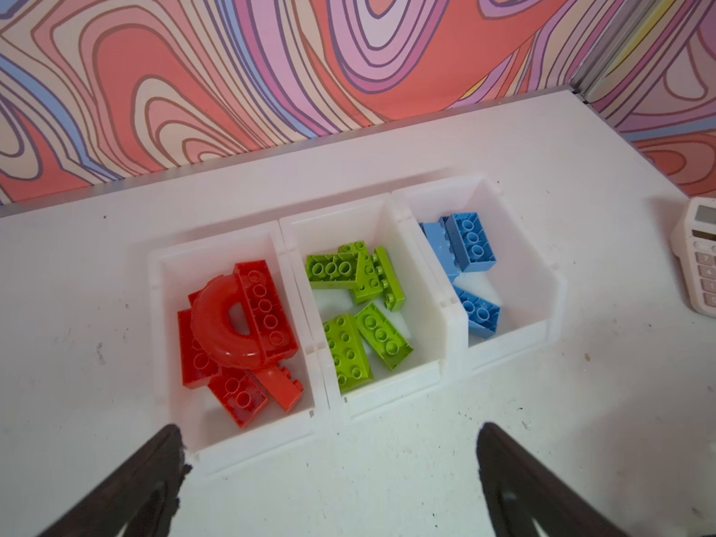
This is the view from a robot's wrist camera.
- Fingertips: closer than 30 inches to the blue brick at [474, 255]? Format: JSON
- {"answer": true}
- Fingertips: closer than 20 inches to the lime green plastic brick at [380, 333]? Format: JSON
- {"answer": true}
